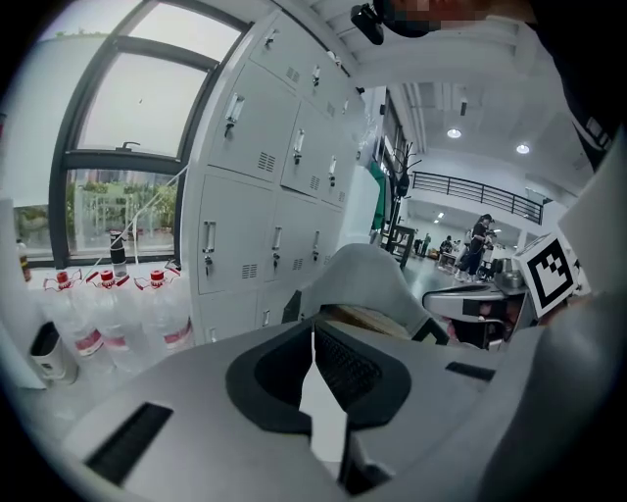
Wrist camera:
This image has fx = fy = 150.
closer: the point at <418, 189> or the point at <238, 212>: the point at <238, 212>
the point at <407, 275> minus the point at <298, 181> depth: 162.4 cm
camera depth of the point at <353, 205>: 103.6 cm
the point at <222, 258> camera distance: 50.2 cm
point-to-point distance the point at <222, 258>–the point at <238, 212>: 18.1 cm
the point at <355, 120> depth value: 83.4 cm
